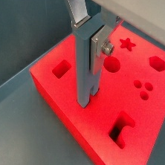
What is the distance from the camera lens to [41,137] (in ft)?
0.712

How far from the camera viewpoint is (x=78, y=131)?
6.97 inches

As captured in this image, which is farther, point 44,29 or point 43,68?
point 44,29

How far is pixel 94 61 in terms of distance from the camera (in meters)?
0.129

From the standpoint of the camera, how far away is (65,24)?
1.147ft

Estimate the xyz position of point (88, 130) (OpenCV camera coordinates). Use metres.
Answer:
(0.010, 0.054, 0.173)

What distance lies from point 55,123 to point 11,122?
0.089 metres

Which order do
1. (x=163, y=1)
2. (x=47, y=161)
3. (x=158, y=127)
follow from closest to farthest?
(x=163, y=1)
(x=158, y=127)
(x=47, y=161)

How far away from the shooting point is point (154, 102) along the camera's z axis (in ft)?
0.641

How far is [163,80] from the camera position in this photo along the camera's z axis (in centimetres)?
21.7

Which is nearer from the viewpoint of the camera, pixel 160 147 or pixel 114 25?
pixel 114 25

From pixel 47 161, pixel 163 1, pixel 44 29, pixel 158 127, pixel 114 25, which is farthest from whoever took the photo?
pixel 44 29

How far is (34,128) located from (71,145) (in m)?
0.078

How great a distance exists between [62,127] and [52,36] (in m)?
0.200

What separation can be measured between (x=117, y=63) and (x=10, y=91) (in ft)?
0.804

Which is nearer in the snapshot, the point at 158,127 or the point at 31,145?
the point at 158,127

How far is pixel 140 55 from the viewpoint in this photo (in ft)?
0.823

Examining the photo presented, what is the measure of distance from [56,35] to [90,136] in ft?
0.822

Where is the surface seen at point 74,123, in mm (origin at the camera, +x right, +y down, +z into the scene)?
(-12, 47, 179)

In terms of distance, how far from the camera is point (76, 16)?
12.1 centimetres

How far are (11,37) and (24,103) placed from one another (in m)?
0.116

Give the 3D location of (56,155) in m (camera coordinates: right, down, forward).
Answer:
(-0.045, 0.097, 0.202)

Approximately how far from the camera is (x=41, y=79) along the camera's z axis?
0.722ft
